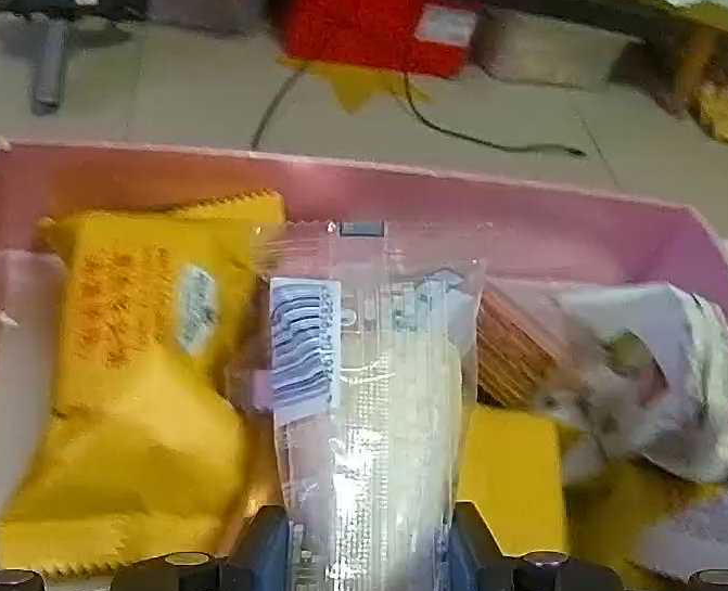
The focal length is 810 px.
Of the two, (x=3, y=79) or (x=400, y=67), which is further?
(x=400, y=67)

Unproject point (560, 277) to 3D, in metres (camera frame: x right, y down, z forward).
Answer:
(0.073, -0.007, 0.297)

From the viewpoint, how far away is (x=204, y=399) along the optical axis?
17.4 cm

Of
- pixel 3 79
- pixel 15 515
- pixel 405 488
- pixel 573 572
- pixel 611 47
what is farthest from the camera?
pixel 611 47

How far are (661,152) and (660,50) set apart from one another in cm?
21.6

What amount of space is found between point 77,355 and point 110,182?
6.8cm

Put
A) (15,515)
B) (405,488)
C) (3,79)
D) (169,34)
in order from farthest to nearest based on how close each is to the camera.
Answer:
(169,34) > (3,79) > (15,515) > (405,488)

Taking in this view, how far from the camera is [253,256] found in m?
0.22

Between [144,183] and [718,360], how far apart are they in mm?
179

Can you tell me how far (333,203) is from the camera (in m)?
0.25

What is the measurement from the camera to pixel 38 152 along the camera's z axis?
21.3 cm

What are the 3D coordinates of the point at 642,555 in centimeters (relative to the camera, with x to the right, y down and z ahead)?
(7.0, 6.5, 18.8)

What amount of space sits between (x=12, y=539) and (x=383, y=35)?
869 mm

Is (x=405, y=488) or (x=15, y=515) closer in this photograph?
(x=405, y=488)

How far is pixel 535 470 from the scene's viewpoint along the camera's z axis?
186 mm

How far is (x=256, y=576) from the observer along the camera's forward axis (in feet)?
0.35

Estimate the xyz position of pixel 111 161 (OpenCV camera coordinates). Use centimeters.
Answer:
(-7.2, -3.9, 22.1)

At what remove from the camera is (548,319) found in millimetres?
237

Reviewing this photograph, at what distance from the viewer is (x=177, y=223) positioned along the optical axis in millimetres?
210

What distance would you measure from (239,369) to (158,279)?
2.9cm

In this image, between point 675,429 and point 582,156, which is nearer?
point 675,429

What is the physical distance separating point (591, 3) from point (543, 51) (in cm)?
9.8

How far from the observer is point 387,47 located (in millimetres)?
955
